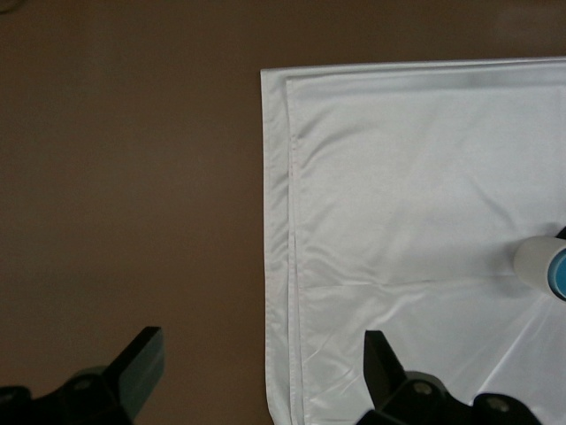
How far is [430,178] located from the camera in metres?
0.57

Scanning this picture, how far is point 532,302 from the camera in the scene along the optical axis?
22.62 inches

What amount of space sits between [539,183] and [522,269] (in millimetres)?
144

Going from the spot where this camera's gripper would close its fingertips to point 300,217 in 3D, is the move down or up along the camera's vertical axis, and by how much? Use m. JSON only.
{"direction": "up", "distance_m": 0.060}

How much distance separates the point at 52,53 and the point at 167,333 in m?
0.53

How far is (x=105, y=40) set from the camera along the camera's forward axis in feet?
1.93

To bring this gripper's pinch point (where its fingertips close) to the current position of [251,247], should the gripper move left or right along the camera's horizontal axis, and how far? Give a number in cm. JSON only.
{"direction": "left", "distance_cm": 4.9}

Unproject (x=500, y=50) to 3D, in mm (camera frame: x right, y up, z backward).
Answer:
(345, 266, -546)

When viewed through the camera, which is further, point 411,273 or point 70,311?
point 70,311

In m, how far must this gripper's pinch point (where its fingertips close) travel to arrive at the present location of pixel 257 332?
0.47

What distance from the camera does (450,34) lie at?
549 mm

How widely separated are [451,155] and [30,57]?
0.74m

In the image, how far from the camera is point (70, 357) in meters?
0.64

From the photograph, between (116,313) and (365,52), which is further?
(116,313)

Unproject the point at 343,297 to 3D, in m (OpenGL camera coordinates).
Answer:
(0.100, -0.141, -0.594)

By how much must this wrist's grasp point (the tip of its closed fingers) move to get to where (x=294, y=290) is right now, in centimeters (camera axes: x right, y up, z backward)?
(2.6, -6.7, -43.4)

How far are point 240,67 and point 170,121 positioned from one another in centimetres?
15.2

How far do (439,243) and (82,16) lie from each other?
725 mm

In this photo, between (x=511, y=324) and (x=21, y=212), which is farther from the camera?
(x=21, y=212)

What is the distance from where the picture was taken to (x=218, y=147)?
58.9 centimetres

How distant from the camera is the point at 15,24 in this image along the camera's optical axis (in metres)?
0.59

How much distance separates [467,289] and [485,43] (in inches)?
15.86

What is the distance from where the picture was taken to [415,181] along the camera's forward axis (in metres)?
0.57

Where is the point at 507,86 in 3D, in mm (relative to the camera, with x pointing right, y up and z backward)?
(357, 210, -548)

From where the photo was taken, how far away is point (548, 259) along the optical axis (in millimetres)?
488
